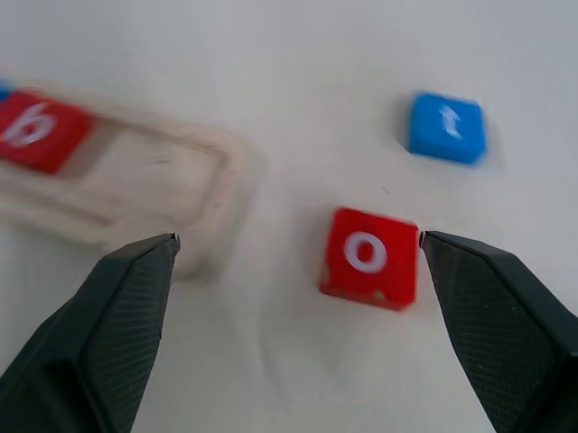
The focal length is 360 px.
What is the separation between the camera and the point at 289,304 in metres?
0.123

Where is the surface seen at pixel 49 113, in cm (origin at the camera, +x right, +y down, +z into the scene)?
(-10.1, -4.5, 15.3)

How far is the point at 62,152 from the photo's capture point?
5.77 inches

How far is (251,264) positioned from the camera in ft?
0.428

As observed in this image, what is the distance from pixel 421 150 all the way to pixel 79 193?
145 mm

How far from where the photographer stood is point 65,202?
0.455ft

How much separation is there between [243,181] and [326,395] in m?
0.085

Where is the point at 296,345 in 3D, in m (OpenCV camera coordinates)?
(0.004, 0.042, 0.116)

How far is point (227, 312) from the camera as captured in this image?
0.395 ft

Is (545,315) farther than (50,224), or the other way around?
(50,224)

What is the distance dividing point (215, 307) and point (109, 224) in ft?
0.174

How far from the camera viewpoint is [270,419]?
0.342 ft

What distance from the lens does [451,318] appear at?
88 millimetres

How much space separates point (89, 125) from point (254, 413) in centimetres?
13.5

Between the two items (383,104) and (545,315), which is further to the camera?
(383,104)

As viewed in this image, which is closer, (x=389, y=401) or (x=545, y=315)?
(x=545, y=315)

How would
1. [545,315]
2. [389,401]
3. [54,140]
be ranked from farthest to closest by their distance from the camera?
1. [54,140]
2. [389,401]
3. [545,315]

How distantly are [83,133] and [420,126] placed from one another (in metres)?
0.147

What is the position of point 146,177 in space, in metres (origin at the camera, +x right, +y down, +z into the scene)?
(-0.056, -0.016, 0.146)

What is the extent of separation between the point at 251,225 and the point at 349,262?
0.131 feet

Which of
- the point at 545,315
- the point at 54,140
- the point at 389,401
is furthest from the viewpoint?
the point at 54,140

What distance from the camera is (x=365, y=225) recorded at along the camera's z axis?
0.132 metres

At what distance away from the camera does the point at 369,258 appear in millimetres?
126
